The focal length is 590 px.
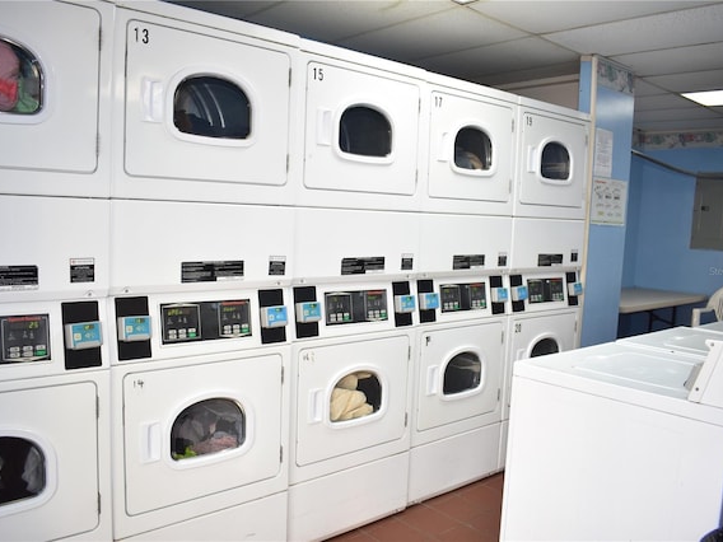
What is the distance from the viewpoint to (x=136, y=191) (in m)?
2.03

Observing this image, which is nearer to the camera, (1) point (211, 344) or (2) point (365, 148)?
(1) point (211, 344)

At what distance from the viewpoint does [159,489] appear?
2164 mm

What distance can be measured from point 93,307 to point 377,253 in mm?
1311

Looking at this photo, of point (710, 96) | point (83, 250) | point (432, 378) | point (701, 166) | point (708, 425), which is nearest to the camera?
point (708, 425)

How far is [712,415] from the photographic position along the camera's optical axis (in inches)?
62.6

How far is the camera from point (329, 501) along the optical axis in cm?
272

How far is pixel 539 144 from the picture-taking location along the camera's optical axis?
3566 millimetres

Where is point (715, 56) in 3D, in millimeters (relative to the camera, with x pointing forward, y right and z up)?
(3778, 2252, 1363)

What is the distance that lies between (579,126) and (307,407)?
262 centimetres

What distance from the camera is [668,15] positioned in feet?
10.1

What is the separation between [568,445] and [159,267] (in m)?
1.52

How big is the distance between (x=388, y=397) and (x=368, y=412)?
0.13 m

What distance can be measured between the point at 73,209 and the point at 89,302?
0.32m

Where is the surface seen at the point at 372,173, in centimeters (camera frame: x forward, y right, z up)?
(274, 5, 45)

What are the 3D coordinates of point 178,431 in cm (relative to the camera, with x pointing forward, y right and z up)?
(225, -71, -62)

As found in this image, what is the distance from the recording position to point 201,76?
2.18 m

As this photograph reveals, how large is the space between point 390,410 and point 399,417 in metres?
0.09

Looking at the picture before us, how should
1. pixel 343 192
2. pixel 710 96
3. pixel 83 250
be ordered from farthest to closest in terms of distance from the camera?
pixel 710 96 → pixel 343 192 → pixel 83 250

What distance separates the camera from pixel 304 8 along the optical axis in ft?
10.2

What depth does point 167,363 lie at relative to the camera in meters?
2.14

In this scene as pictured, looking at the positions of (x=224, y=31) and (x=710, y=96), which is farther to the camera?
(x=710, y=96)

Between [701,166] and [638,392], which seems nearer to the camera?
[638,392]
